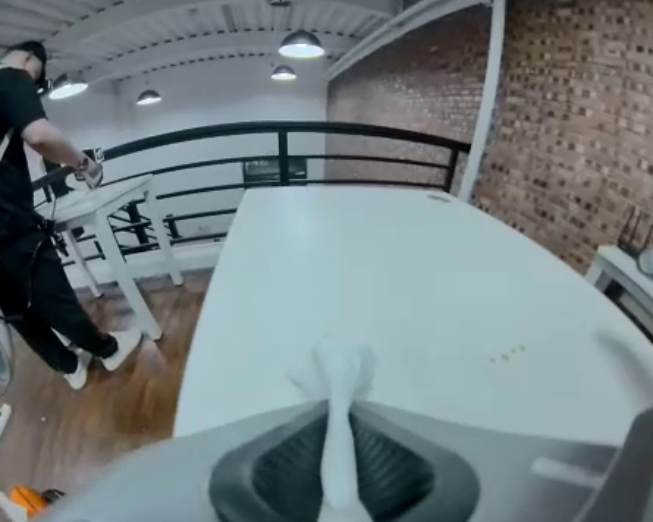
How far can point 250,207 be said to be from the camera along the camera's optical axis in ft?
1.370

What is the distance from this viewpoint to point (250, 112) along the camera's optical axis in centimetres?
469.4

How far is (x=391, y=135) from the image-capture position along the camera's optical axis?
1455 millimetres

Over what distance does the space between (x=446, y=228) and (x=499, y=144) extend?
1.680m

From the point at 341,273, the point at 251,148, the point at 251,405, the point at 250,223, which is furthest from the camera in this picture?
the point at 251,148

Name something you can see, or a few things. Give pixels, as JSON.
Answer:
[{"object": "tissue", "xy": [344, 373]}]

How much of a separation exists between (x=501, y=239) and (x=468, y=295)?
0.836ft

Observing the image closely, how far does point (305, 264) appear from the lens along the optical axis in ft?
0.819

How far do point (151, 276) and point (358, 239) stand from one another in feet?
5.898

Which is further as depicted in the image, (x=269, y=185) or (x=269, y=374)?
(x=269, y=185)

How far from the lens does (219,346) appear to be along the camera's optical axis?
147 millimetres

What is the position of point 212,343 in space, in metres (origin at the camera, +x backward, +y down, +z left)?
(-0.148, 0.061, 0.087)

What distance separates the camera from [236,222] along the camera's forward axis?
0.351 meters

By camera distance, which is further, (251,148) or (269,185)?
(251,148)

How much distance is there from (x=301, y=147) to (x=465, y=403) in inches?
241.49

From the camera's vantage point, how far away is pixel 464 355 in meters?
0.151

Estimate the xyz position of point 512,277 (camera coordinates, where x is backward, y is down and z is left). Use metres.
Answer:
(-0.261, 0.016, -0.265)

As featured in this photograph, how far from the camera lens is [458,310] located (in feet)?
0.652
